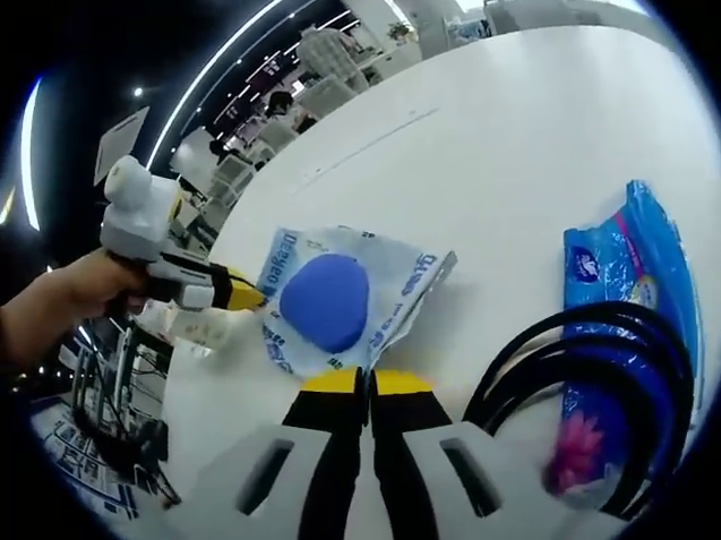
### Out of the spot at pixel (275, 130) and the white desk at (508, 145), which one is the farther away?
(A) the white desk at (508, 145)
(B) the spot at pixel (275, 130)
B

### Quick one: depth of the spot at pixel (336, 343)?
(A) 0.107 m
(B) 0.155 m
B

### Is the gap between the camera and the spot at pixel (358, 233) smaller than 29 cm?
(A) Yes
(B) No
A

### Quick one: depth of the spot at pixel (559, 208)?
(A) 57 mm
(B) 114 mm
B

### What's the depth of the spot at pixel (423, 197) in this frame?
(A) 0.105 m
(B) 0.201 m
B

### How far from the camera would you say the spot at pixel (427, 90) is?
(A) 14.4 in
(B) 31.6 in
A

